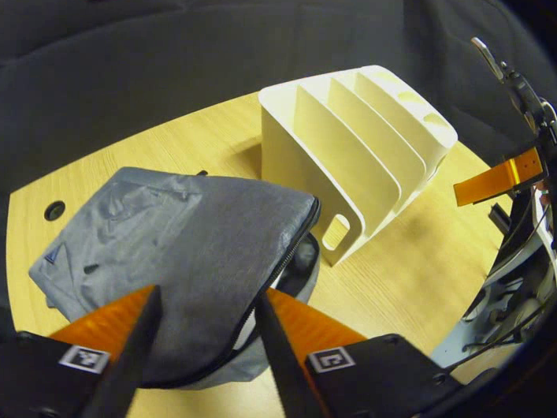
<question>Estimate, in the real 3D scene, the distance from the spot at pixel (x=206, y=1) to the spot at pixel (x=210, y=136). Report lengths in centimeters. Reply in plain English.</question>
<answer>About 35.2 cm apart.</answer>
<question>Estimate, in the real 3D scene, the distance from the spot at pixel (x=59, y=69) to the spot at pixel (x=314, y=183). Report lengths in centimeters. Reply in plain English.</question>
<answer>About 48.4 cm apart.</answer>
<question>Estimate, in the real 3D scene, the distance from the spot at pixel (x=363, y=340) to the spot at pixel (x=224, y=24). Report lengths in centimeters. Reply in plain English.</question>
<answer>About 60.6 cm apart.</answer>
